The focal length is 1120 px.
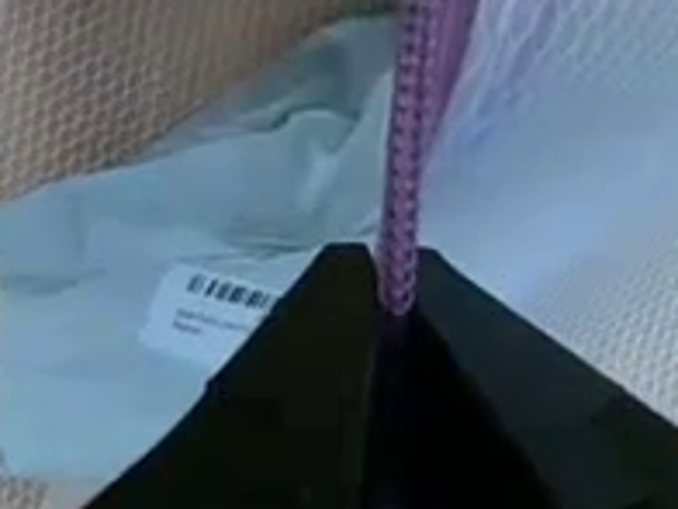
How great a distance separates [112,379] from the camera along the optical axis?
0.25 meters

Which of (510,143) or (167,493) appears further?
(510,143)

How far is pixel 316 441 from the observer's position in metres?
0.07

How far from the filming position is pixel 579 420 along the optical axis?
7.2 centimetres

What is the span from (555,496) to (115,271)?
19.3 centimetres

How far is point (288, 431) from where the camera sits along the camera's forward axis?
6.9 cm

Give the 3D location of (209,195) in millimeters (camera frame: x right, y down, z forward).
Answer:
(-28, -13, 242)

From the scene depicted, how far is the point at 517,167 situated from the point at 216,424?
0.576 feet

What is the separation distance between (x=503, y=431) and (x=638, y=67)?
0.573 feet

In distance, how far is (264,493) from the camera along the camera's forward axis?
0.06 m

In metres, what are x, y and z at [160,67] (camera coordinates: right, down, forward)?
(-0.040, -0.042, 0.246)

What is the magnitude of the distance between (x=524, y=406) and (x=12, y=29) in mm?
197

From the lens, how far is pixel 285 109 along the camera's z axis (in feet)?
0.79

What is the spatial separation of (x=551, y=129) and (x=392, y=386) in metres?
0.15

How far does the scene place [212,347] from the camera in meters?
0.24

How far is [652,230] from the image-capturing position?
0.25 m

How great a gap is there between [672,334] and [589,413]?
0.19m

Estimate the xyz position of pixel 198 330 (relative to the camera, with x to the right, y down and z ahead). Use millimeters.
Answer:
(-31, 16, 245)

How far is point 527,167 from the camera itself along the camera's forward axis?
23.7 cm

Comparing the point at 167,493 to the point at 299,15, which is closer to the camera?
the point at 167,493
